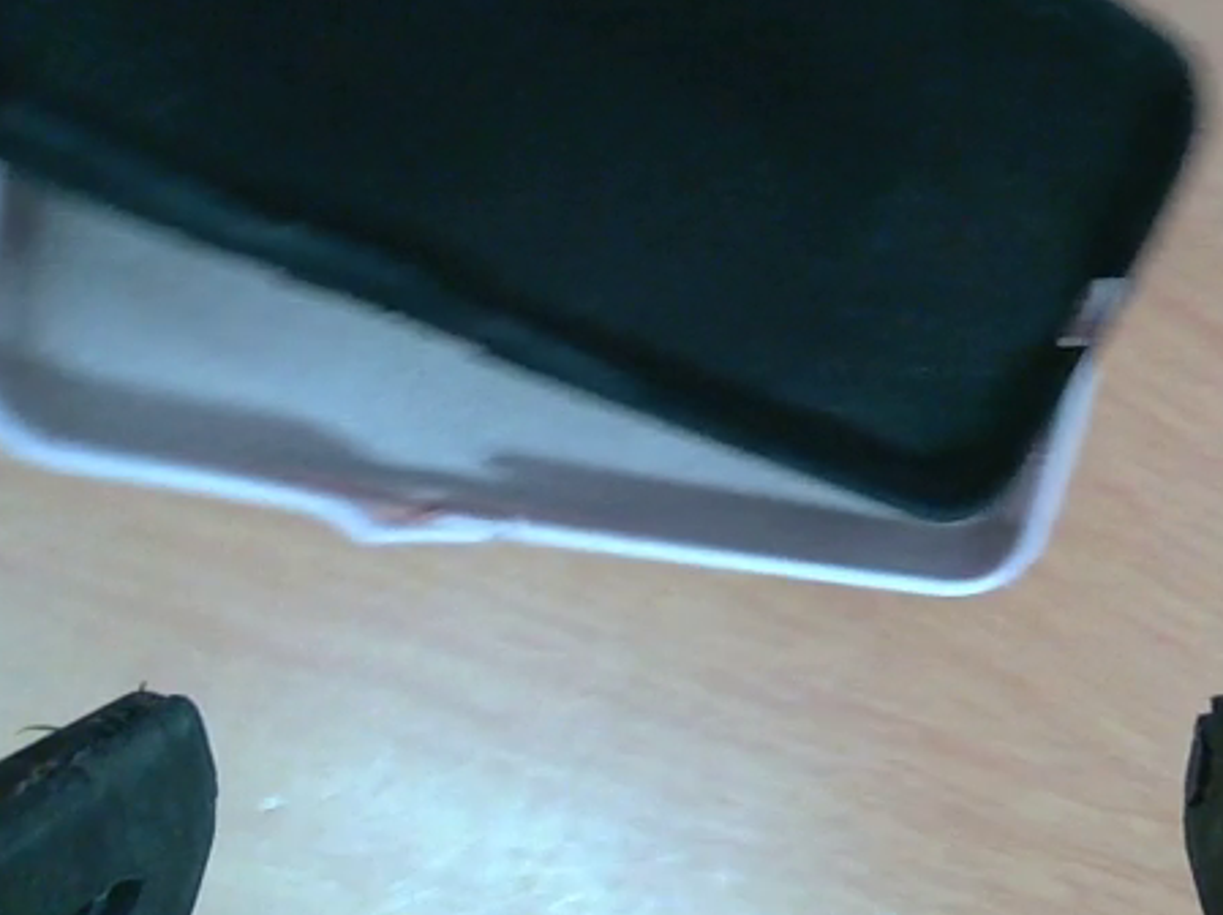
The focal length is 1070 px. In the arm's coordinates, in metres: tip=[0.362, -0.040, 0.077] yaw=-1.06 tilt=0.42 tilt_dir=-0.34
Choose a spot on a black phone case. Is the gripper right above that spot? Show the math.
Black phone case: pixel (595, 61)
Going straight down, the gripper lands at: (564, 543)
Gap right in the image ≈ 0.002 m
Gap up in the image ≈ 0.065 m
Image right, in the arm's axes = (cos(yaw), sin(yaw)) = (cos(-1.06), sin(-1.06)) = (0.489, -0.872)
Image up, in the arm's axes = (-sin(yaw), cos(yaw)) = (0.872, 0.489)
Move = gap right × image right + gap up × image up = 0.002 × (0.489, -0.872) + 0.065 × (0.872, 0.489) = (0.058, 0.030) m
Goal = tip + move = (0.362, -0.040) + (0.058, 0.030) = (0.420, -0.010) m
Length of the move = √(0.058² + 0.030²) = 0.065 m
Lined up (within 0.02 m)? 0.065 ≥ 0.02, so no
